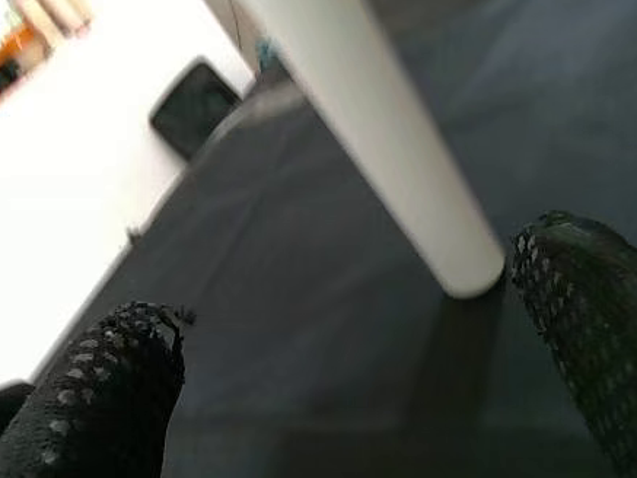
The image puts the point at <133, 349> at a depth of 8.2 centimeters.
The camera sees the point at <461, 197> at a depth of 19.4 centimeters.
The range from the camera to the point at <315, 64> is 16.5 centimeters.
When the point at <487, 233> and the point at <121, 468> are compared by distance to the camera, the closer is the point at <121, 468>.
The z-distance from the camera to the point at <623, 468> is 7.2 centimeters.
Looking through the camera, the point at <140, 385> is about 7.8 centimeters away.
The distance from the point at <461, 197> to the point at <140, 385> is 14.0 centimeters.
